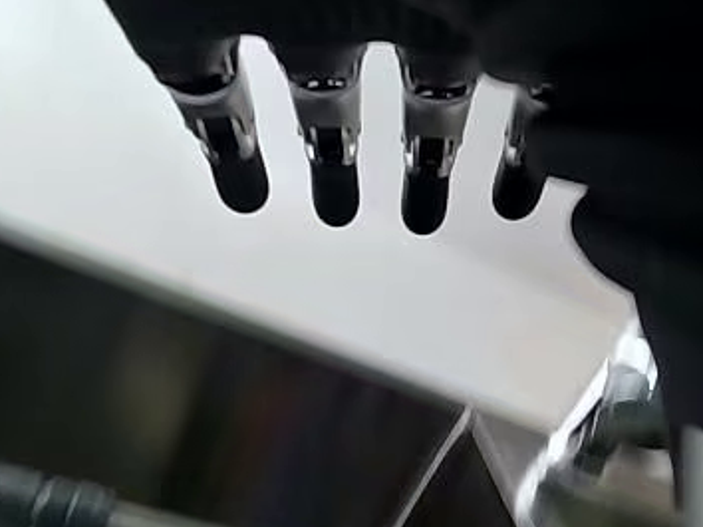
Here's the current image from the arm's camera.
Give me the depth of point (682, 255). Give it in centimeters. Just the number. 5.3
Point (674, 364) is it farther from camera than point (344, 26)? No
Say how far point (598, 205) is from point (616, 138). Give it in centimeters. Just the number. 1.0
Please tell me the depth of point (346, 207) as seen from the camera. Give it in centimeters. Just the number. 21.6
Depth estimate for point (598, 205), please. Give it in centimeters. Just the number. 6.1
Estimate depth: point (644, 319). Give it in centimeters. Just the number. 6.2
Tell me if point (616, 138) is beyond 10 cm from the camera. No
